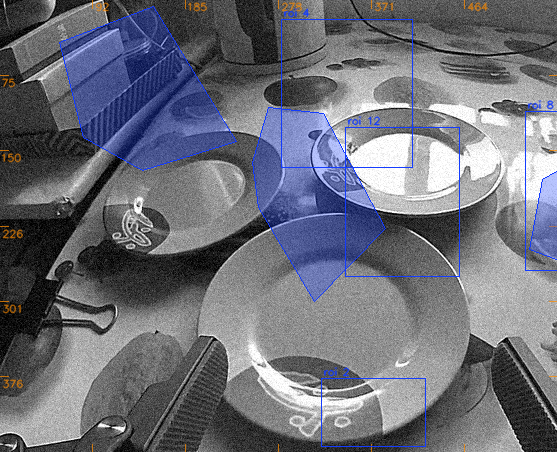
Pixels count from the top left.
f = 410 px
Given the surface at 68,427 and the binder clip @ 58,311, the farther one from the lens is the binder clip @ 58,311.
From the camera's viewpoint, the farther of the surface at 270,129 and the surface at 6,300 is the surface at 6,300.
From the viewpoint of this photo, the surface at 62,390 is 218 mm away.
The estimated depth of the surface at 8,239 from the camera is 700 mm.
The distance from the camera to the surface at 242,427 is 188 mm.
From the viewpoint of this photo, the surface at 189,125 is 420 mm away.
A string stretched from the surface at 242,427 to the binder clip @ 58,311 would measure 168 mm.
